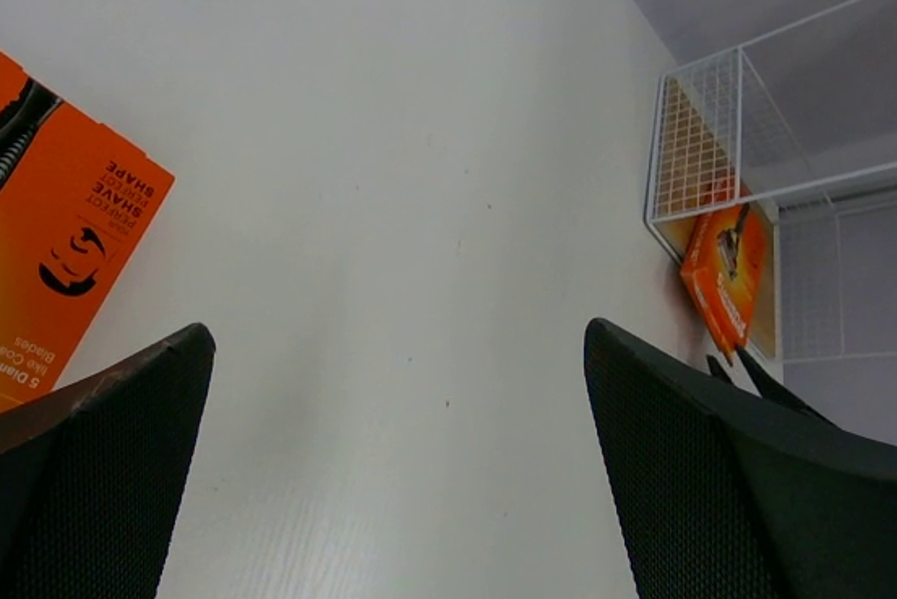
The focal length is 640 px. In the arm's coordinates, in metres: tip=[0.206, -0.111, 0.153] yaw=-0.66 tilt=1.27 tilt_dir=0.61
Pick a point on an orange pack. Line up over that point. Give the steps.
Orange pack: pixel (12, 205)
Spot straight below the gripper: (135, 375)
Error right in the image ~ -0.058 m
Error up in the image ~ 0.051 m
Image right, in the arm's axes = (cos(yaw), sin(yaw)) = (cos(-0.66), sin(-0.66)) = (0.790, -0.613)
Image up, in the arm's axes = (-sin(yaw), cos(yaw)) = (0.613, 0.790)
Move = error right * image right + error up * image up = -0.058 * (0.790, -0.613) + 0.051 * (0.613, 0.790) = (-0.015, 0.076) m
Goal = tip + move = (0.206, -0.111) + (-0.015, 0.076) = (0.191, -0.035) m
Length of the move = sqrt((-0.015)**2 + 0.076**2) = 0.077 m
Already lined up (within 0.02 m)? 0.077 >= 0.02, so no
